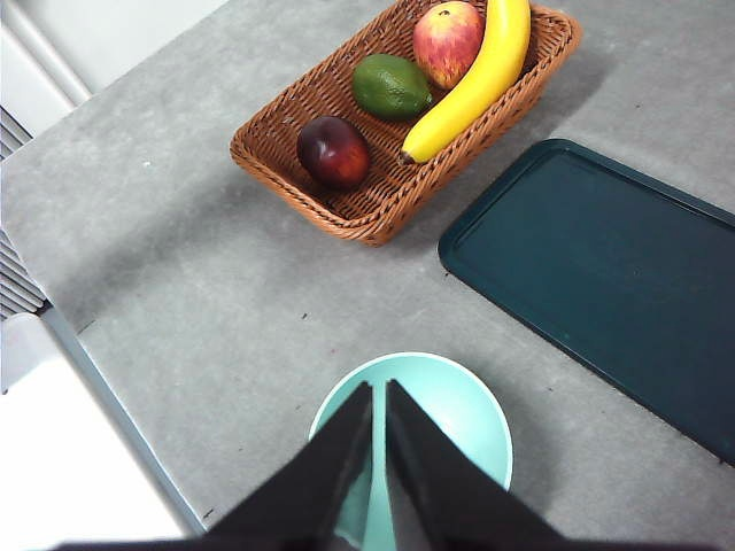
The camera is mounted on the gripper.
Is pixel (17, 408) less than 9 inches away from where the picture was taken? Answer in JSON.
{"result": false}
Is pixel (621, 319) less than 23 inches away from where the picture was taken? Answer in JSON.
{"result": true}
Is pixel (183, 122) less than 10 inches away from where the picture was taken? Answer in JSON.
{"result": false}
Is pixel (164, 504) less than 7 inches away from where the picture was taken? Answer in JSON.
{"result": false}
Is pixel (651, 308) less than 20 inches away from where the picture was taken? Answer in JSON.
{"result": true}
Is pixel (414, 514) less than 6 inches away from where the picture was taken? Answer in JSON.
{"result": true}
